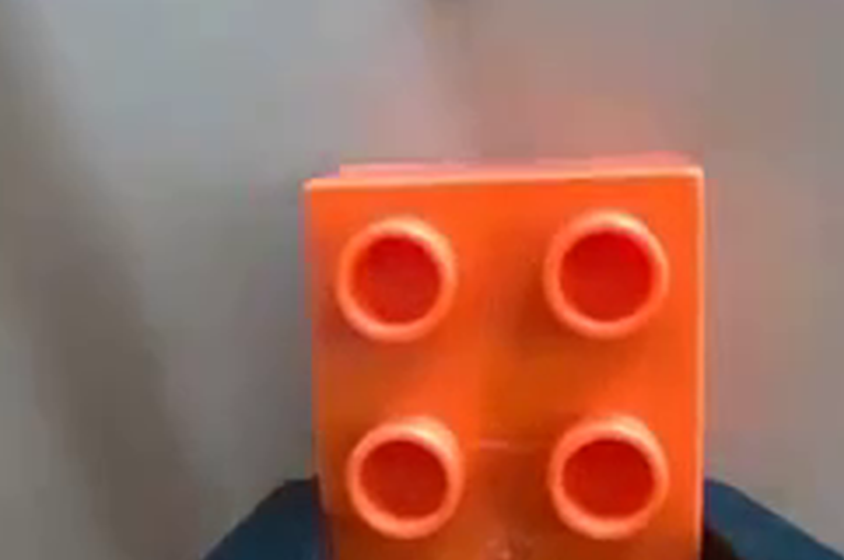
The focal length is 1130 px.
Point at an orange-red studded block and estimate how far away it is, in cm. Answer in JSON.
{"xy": [513, 274], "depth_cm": 9.0}
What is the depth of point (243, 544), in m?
0.089
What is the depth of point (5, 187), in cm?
11.2
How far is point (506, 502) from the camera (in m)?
0.092
